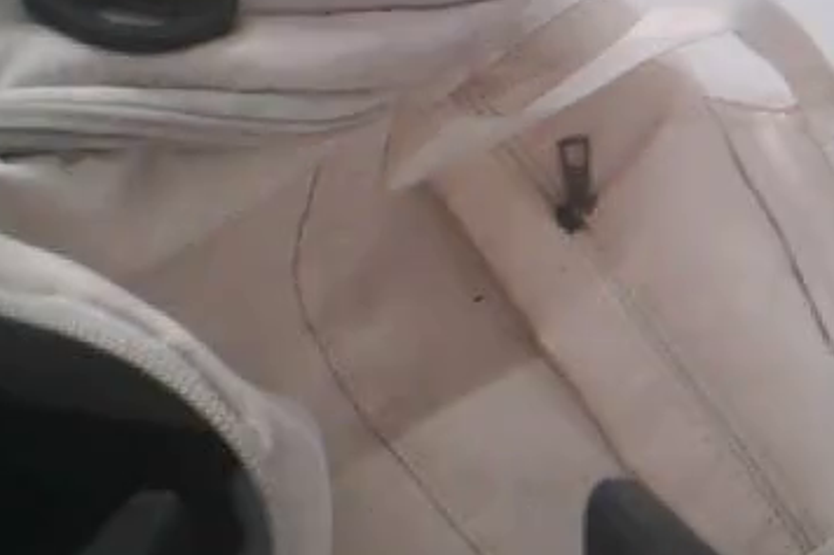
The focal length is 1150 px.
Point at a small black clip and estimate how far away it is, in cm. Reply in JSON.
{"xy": [577, 186], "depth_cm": 42.5}
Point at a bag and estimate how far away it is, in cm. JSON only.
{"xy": [214, 120], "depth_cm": 27.3}
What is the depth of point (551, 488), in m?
0.39
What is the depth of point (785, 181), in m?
0.44
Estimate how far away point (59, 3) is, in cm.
25.7
